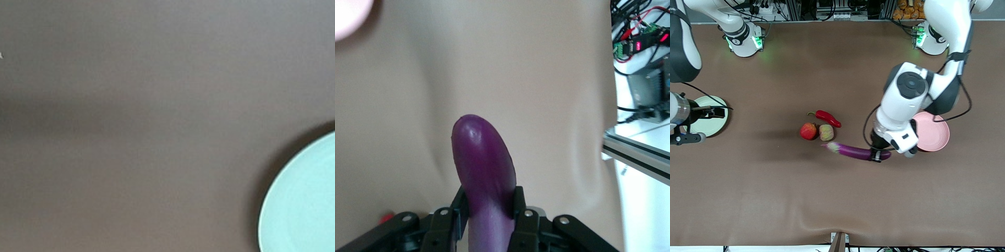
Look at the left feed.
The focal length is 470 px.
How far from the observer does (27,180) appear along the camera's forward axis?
0.494 metres

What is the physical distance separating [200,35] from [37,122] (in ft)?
0.594

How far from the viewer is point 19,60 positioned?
0.453 meters

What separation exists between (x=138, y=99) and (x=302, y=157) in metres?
0.176

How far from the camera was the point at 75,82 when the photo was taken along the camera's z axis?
1.511 feet

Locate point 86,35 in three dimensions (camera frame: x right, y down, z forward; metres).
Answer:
(-0.075, -0.084, 0.446)

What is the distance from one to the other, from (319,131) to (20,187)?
317mm

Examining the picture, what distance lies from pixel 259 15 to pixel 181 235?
0.247m

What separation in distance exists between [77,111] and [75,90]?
0.88 inches

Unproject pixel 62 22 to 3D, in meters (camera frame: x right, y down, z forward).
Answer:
(-0.096, -0.094, 0.442)

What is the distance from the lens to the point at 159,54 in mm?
454

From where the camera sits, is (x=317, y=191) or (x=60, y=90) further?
(x=317, y=191)

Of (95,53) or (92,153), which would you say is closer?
(95,53)

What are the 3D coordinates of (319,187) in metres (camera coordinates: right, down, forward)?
(0.162, 0.066, 0.497)

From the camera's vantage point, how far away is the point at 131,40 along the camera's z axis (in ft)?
1.472

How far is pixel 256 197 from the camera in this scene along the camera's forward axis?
1.661 feet

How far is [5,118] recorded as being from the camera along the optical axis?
0.471m

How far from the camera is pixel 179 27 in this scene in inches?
17.55

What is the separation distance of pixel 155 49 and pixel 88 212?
19.0 centimetres

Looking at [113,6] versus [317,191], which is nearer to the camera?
[113,6]

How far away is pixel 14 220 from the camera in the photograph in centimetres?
51.0
